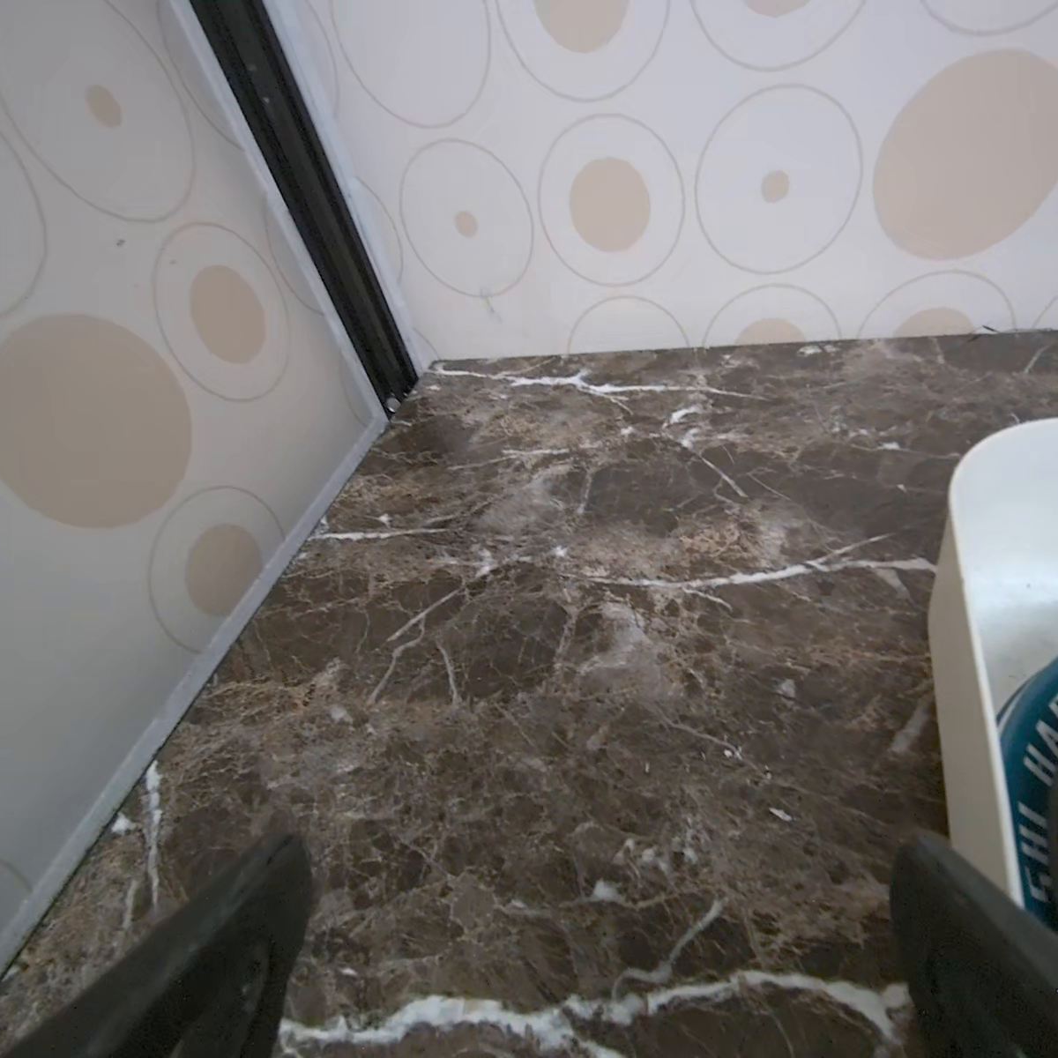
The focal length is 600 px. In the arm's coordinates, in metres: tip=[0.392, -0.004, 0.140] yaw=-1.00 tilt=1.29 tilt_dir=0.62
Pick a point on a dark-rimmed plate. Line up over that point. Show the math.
Dark-rimmed plate: at (1045, 733)
Spot straight below the gripper: (663, 1037)
Error right in the image ≈ 0.129 m
Error up in the image ≈ 0.061 m
Image right, in the arm's axes = (cos(yaw), sin(yaw)) = (cos(-1.00), sin(-1.00)) = (0.540, -0.841)
Image up, in the arm's axes = (-sin(yaw), cos(yaw)) = (0.841, 0.540)
Move = error right · image right + error up · image up = 0.129 · (0.540, -0.841) + 0.061 · (0.841, 0.540) = (0.121, -0.076) m
Goal = tip + move = (0.392, -0.004) + (0.121, -0.076) = (0.513, -0.080) m
Distance to move = √(0.121² + (-0.076)²) = 0.143 m
Lined up before the move (within 0.02 m)? 0.143 ≥ 0.02, so no
